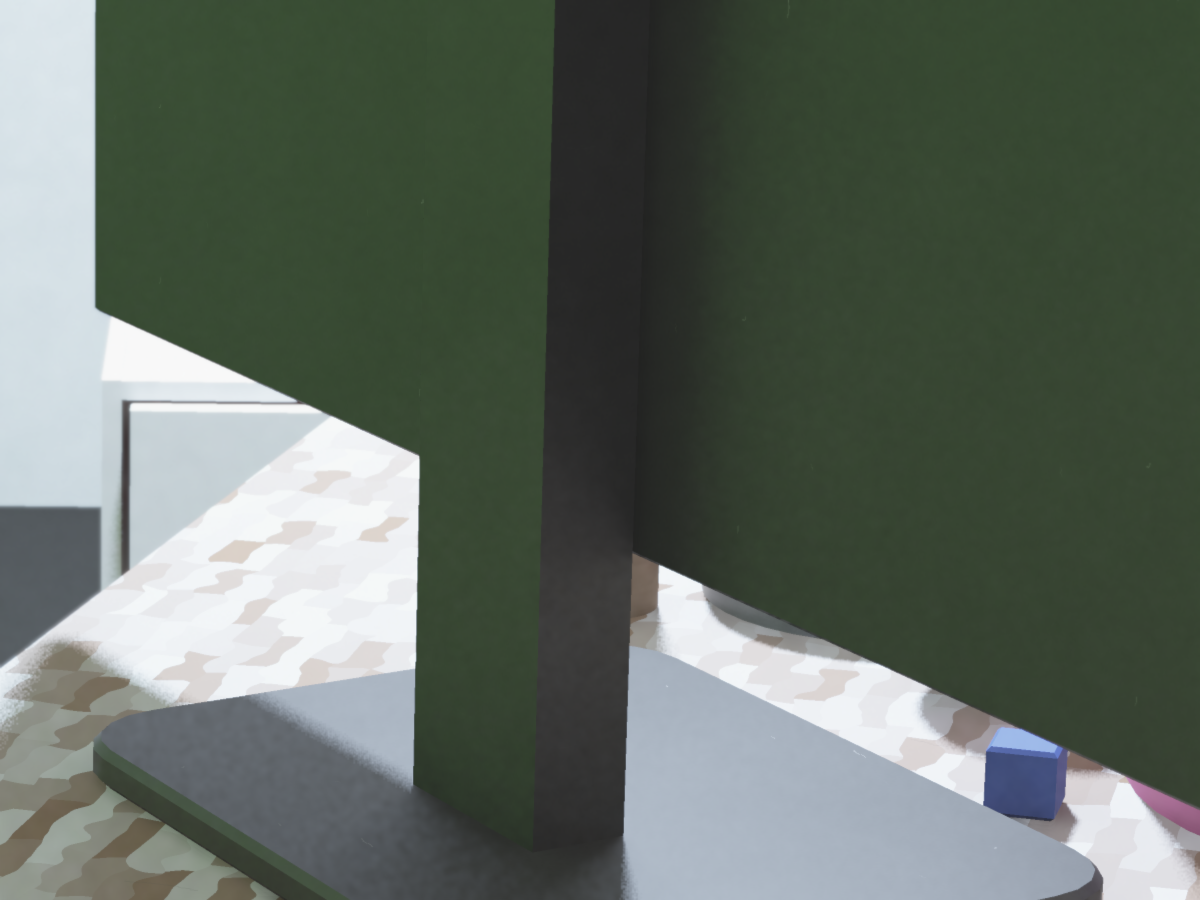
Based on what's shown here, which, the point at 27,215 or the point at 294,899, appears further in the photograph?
the point at 27,215

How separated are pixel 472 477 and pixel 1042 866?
0.524ft

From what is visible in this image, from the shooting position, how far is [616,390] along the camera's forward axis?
1040 mm

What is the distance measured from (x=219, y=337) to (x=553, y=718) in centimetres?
21.2

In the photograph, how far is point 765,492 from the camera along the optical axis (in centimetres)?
100.6

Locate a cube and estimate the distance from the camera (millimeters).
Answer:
[1024, 775], 1117 millimeters

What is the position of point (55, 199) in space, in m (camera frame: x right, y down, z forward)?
(-0.510, -0.234, 4.282)

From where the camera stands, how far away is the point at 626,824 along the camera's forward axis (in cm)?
107.8

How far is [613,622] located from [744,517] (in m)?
0.06

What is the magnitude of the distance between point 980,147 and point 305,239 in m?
0.29

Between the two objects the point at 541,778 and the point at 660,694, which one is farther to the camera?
the point at 660,694

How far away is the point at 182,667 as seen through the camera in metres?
1.22

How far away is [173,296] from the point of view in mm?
1239

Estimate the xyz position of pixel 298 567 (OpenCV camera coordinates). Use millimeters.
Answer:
(-87, 34, 1316)

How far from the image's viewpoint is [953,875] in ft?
3.44

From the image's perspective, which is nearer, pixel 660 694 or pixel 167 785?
pixel 167 785

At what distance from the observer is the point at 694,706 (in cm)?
116.7

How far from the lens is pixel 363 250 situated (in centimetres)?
114.7
